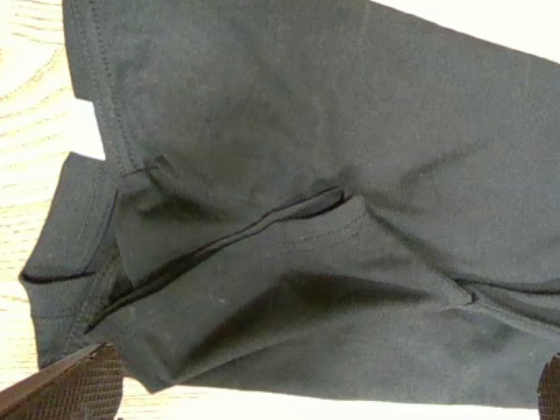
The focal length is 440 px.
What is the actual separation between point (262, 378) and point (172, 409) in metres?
0.058

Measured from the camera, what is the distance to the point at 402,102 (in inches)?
9.05

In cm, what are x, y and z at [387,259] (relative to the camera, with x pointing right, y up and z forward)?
(6.1, -2.8, 24.4)

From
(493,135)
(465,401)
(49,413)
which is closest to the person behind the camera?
(49,413)

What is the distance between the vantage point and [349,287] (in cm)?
25.0

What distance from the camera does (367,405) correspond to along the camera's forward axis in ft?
0.870

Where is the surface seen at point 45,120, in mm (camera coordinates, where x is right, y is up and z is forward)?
(-121, 46, 246)

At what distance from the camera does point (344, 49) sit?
0.747 feet

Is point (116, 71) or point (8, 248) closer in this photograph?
point (116, 71)

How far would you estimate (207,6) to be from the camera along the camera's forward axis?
230 millimetres

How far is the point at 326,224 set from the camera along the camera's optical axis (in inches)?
9.63

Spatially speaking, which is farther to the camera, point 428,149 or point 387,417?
point 387,417

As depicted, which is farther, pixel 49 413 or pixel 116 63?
pixel 116 63

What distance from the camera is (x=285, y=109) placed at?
0.236 metres

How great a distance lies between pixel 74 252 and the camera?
10.16 inches

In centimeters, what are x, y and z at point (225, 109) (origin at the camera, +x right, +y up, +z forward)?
(-2.8, 5.3, 23.8)

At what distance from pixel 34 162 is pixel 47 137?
0.62 inches

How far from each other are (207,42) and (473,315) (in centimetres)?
20.9

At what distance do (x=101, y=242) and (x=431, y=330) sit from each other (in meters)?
0.192

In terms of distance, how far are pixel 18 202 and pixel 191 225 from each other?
9.2 cm

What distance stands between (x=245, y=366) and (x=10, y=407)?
202 mm

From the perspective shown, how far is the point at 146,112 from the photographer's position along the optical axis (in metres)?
0.241

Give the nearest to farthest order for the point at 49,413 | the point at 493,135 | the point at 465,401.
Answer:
the point at 49,413, the point at 493,135, the point at 465,401
